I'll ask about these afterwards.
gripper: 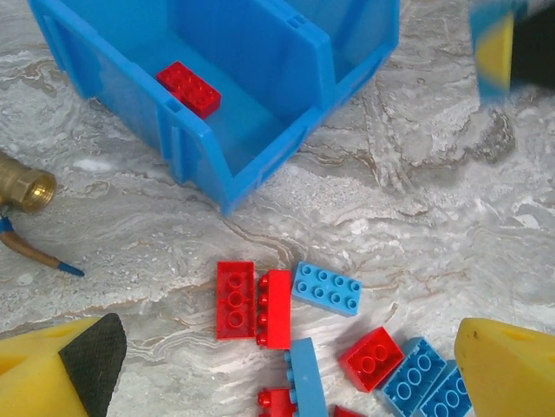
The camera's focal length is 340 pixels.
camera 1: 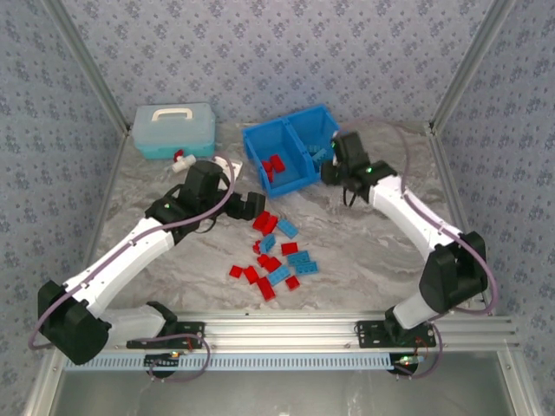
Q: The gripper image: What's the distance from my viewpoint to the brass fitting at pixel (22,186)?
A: Roughly 26.8 cm from the viewpoint.
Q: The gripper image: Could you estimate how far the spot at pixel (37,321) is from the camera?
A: It's 26.4 cm away.
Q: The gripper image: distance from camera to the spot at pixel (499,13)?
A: Estimated at 19.5 cm.
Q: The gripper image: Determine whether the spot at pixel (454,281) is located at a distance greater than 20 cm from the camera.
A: yes
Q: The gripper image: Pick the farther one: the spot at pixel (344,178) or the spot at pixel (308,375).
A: The spot at pixel (344,178) is the farther one.
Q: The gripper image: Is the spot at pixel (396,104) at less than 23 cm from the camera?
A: no
